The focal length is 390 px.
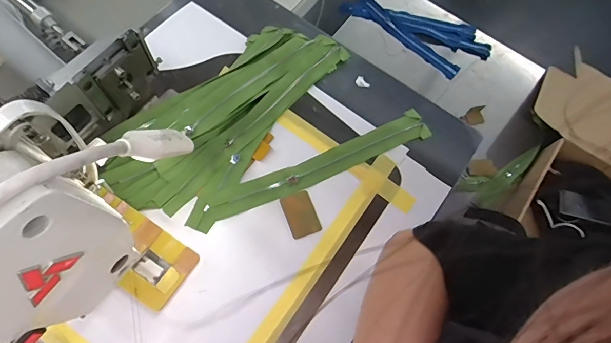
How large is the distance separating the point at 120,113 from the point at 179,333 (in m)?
0.254

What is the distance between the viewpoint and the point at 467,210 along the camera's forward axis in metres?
0.747

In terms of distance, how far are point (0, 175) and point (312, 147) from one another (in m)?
0.338

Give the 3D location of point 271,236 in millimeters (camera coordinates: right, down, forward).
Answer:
(-39, 74, 450)

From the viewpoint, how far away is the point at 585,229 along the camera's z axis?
713 mm

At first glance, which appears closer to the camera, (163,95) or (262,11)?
(163,95)

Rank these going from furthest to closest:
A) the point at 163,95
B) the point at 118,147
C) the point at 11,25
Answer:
1. the point at 163,95
2. the point at 11,25
3. the point at 118,147

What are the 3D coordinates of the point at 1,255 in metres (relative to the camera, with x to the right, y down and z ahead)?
(-0.151, 0.042, 0.196)

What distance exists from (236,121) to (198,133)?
0.047 m

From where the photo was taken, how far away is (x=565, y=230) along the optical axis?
0.726m

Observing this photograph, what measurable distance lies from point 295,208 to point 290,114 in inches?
4.85

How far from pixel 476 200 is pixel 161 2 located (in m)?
0.649

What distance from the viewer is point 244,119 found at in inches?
18.71

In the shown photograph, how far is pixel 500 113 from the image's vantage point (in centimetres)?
85.1

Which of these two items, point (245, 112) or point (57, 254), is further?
point (245, 112)

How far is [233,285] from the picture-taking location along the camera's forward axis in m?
0.437

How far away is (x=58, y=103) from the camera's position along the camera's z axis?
39.1cm

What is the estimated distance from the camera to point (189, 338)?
1.351 feet

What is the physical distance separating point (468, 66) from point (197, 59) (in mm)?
629

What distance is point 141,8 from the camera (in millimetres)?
568

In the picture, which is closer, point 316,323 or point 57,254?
point 57,254

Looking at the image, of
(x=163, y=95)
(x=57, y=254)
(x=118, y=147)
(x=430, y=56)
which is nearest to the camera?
(x=57, y=254)

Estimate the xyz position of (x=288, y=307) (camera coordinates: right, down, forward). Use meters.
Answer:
(-0.019, 0.150, 0.434)
